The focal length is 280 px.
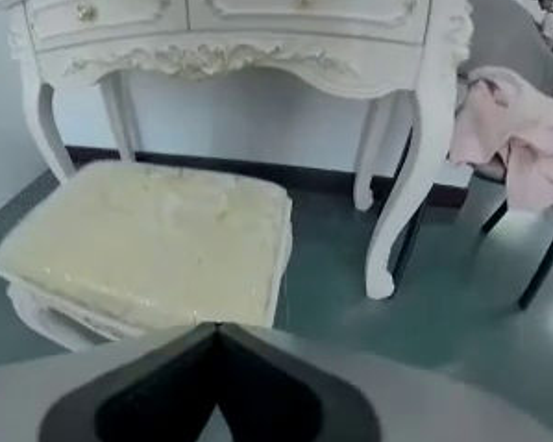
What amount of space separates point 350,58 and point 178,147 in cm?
83.8

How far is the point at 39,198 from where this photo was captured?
3.056 ft

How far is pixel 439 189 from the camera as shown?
109.3 centimetres

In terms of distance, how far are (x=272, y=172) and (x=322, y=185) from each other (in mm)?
202

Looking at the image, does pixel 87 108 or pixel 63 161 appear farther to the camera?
pixel 87 108

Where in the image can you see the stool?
(147, 241)

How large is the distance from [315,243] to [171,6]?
77.7 centimetres

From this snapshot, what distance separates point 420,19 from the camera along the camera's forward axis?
14.41 inches

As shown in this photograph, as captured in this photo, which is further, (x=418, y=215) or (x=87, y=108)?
(x=87, y=108)

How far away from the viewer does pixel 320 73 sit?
434 millimetres

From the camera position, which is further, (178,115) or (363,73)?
(178,115)

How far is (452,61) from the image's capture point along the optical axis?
1.338ft

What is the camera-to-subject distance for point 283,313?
29.57 inches

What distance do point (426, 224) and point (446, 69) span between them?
28.82 inches

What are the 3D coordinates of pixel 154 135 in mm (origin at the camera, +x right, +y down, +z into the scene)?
(-498, -349, 1033)

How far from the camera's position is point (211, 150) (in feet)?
3.468

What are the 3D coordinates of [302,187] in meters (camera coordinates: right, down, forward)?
(0.104, -0.130, 1.109)

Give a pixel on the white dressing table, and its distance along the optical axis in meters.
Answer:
(250, 8), 0.378 meters

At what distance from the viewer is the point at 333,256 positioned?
907 mm
